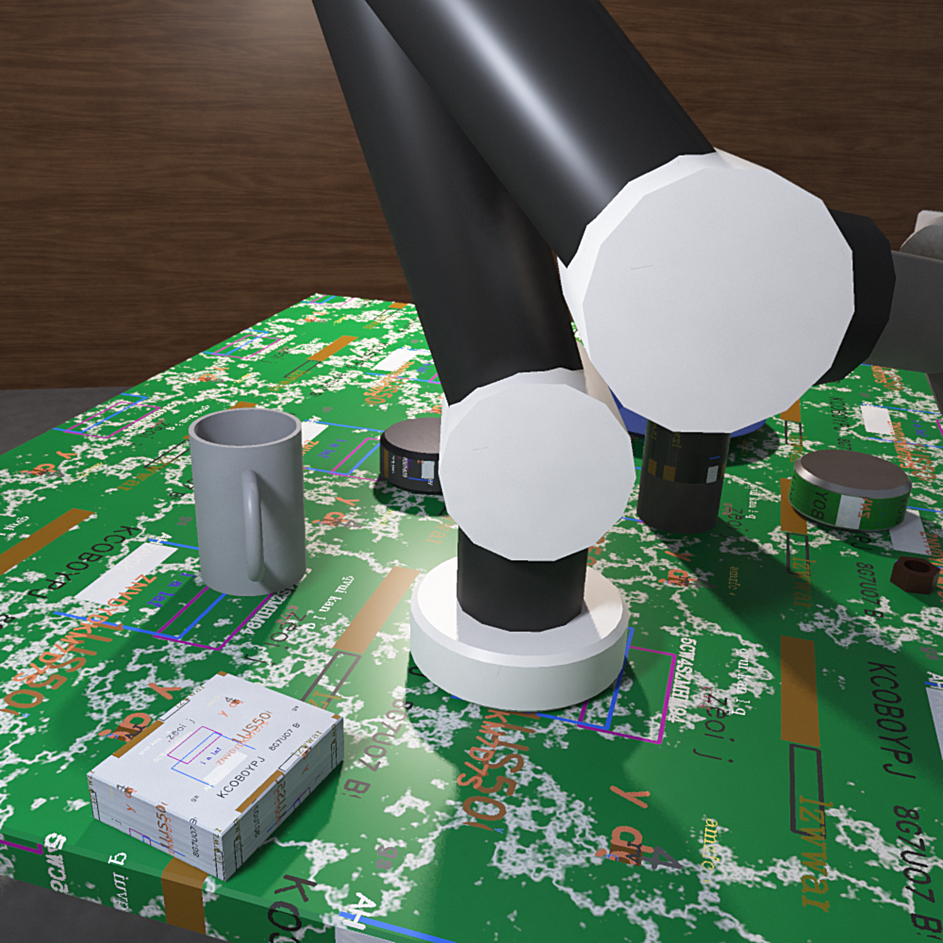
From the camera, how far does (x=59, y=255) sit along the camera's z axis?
304.8cm

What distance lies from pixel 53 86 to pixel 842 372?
3031 mm

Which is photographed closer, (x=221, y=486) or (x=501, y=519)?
(x=501, y=519)

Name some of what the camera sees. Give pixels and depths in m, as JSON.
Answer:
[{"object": "mug", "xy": [249, 482], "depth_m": 0.553}, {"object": "box", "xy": [218, 772], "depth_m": 0.421}]

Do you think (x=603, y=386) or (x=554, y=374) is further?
(x=603, y=386)

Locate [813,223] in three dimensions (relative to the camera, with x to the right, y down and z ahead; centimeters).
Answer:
(11.3, -8.2, 32.2)

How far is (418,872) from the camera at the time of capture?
0.407 m

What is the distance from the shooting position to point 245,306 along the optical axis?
3232 mm

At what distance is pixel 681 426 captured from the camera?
351 mm

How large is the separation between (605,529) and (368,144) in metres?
0.210

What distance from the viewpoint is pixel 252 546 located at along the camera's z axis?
1.805 ft

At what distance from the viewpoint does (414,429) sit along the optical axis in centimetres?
77.8

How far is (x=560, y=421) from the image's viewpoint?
450 millimetres

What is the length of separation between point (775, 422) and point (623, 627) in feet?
1.528

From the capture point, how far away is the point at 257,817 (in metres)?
0.410

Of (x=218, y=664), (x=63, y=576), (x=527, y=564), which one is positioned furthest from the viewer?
(x=63, y=576)

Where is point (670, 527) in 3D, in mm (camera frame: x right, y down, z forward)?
(144, 41, 703)

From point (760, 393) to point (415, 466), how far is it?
16.40 inches
